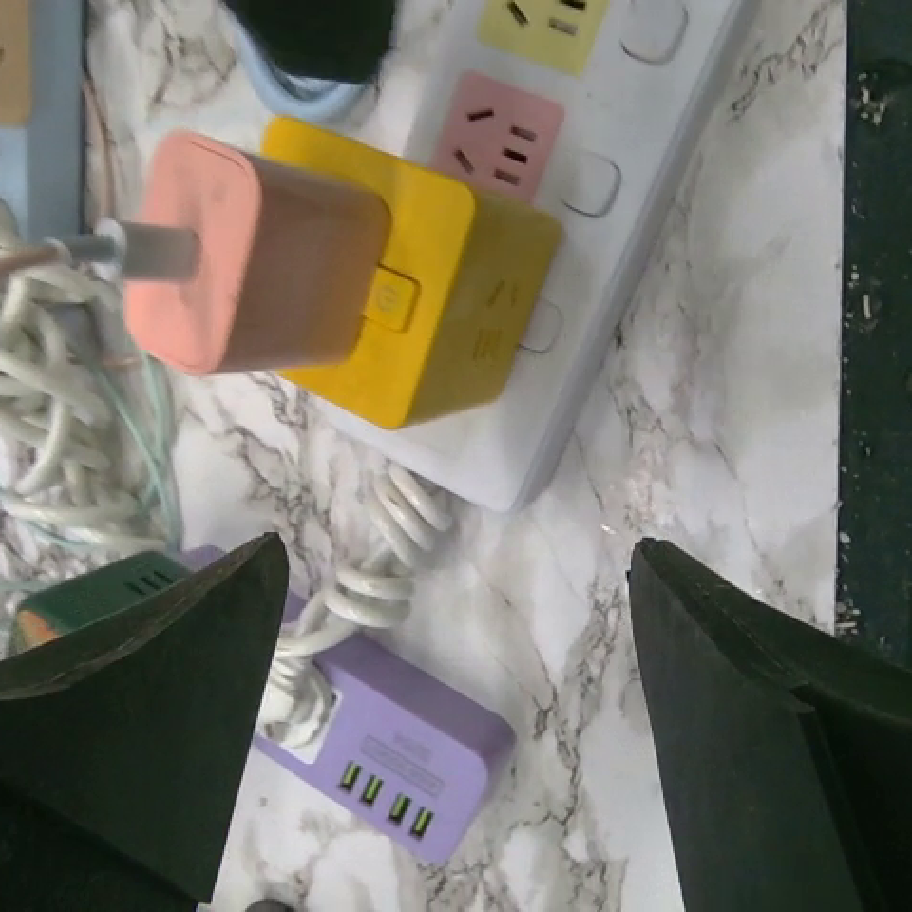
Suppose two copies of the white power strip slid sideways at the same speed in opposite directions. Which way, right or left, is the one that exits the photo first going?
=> Right.
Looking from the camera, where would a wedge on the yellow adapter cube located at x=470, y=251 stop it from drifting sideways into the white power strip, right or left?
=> Right.
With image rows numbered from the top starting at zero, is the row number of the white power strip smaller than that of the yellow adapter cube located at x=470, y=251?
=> Yes.
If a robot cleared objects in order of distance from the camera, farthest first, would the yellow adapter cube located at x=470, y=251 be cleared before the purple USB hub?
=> No.
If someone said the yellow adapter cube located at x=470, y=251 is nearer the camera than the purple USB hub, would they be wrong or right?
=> Right.
